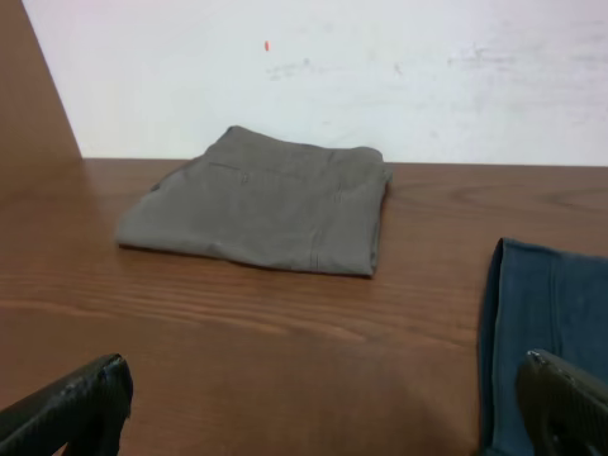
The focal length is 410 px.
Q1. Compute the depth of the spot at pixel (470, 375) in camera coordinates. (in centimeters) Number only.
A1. 28.2

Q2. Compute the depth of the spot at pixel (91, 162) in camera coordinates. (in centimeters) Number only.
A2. 69.6

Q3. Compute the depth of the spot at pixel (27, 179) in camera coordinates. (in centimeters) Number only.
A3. 62.2

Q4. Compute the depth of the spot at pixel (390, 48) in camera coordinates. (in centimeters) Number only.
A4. 52.4

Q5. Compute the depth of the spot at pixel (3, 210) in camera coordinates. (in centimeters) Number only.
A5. 56.9

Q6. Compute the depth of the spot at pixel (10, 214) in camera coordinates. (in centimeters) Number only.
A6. 56.0

